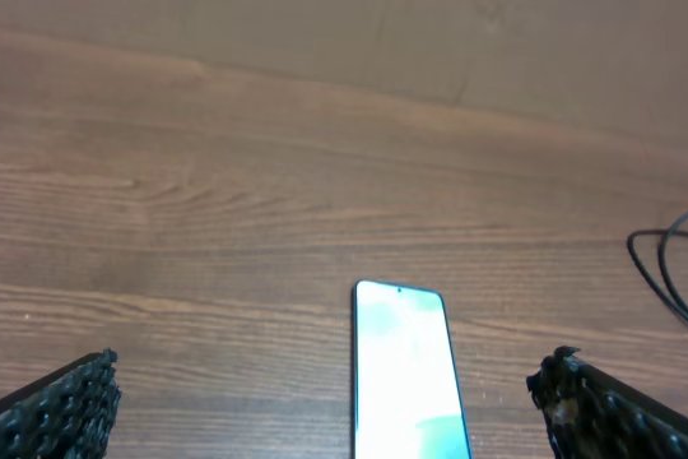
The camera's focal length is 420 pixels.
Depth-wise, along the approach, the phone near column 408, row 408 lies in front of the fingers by twelve centimetres.
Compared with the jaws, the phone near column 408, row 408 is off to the right.
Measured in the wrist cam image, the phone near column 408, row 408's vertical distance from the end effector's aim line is fifteen centimetres down.
